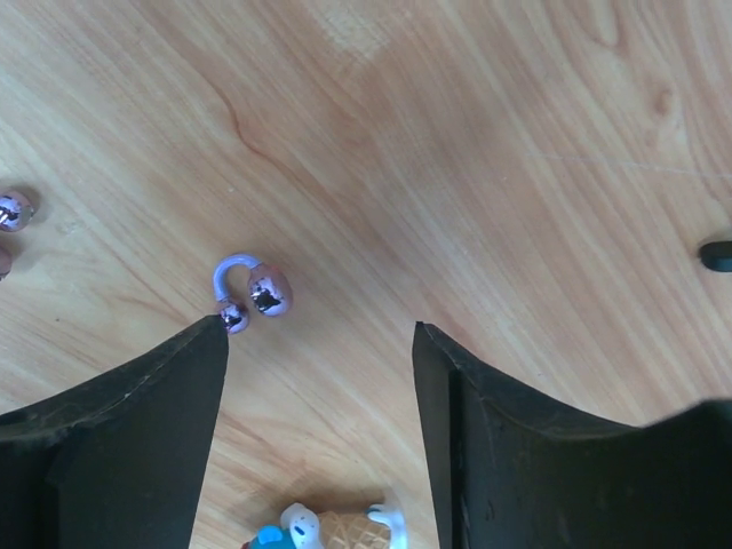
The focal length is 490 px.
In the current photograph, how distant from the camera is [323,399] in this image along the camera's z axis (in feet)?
0.663

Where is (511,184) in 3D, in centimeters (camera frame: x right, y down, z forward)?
(5.3, -3.3, 18.2)

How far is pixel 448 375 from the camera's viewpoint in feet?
0.323

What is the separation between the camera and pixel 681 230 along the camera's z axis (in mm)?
211

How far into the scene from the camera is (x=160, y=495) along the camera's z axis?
0.092 meters

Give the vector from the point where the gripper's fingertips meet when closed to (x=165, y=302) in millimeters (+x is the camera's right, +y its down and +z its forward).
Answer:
(-55, -7, 19)

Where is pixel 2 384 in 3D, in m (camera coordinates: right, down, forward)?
(-0.128, 0.039, 0.165)

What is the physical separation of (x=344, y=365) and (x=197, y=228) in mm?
80

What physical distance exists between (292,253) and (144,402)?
0.304 feet

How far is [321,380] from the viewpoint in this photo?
19.8 cm

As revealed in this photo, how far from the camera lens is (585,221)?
197 millimetres

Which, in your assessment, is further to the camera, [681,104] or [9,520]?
[681,104]

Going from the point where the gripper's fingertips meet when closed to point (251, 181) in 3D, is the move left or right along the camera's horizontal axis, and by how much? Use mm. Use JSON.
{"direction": "left", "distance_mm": 23}

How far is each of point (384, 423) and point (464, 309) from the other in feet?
0.204

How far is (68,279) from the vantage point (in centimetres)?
15.6

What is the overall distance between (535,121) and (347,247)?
0.260 ft

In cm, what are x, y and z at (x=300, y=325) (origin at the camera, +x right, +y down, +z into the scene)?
(-2.5, 1.9, 18.5)

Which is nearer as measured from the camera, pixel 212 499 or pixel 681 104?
pixel 681 104

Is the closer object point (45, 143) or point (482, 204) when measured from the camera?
point (45, 143)

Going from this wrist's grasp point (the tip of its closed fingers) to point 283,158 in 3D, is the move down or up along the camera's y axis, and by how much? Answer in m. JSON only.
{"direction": "up", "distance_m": 0.055}

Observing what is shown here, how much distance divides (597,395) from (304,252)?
0.533 feet

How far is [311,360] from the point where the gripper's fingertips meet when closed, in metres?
0.048

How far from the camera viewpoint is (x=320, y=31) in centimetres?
14.5

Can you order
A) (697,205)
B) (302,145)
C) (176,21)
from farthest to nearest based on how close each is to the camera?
(697,205) → (302,145) → (176,21)

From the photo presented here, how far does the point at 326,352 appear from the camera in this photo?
0.193 meters

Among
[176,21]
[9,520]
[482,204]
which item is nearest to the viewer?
[9,520]

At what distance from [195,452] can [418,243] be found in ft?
0.345
